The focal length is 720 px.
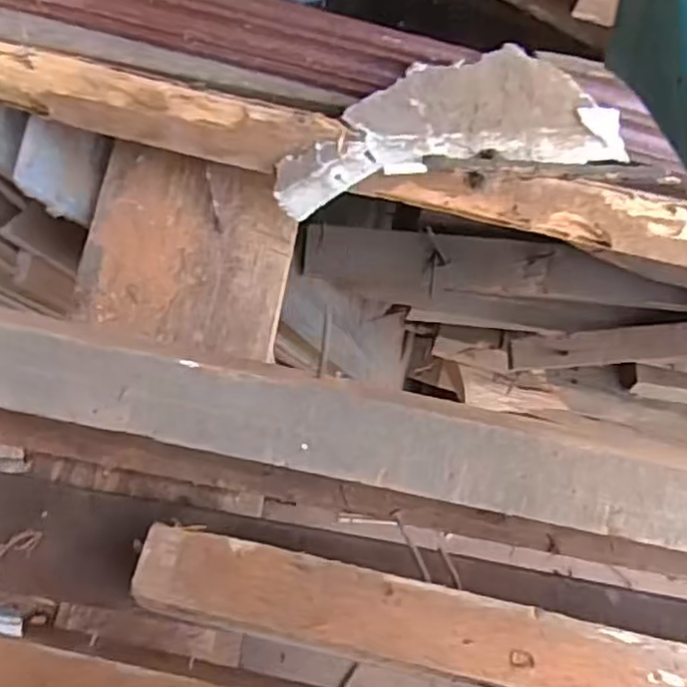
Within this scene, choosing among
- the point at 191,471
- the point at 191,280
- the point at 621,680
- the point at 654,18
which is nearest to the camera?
the point at 654,18

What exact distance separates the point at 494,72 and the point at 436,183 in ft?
0.236

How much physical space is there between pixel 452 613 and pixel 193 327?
227 mm

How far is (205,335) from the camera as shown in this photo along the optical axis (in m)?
0.441

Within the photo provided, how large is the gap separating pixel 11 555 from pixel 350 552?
0.575ft

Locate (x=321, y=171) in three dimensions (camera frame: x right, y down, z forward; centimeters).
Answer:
(-1.2, -9.7, 40.2)

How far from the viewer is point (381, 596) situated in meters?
0.324

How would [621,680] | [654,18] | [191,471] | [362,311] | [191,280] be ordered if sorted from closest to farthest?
[654,18] → [621,680] → [191,471] → [191,280] → [362,311]

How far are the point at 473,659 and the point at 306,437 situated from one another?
12.1cm

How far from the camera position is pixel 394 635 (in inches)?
12.49

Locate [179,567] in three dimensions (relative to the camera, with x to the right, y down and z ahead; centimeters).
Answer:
(-7.3, 10.0, 32.2)

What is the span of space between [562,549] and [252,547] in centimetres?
17.2

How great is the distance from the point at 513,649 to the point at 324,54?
13.20 inches

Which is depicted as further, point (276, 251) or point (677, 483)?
point (276, 251)

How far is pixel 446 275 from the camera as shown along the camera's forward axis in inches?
27.77

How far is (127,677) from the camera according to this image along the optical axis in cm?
36.5

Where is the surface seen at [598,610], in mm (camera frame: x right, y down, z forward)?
(134, 141, 379)

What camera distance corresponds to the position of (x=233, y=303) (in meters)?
0.447

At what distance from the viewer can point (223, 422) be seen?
1.078 feet

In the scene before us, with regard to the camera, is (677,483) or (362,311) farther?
(362,311)

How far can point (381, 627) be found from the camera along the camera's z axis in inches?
12.52

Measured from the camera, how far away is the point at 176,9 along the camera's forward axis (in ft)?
1.371
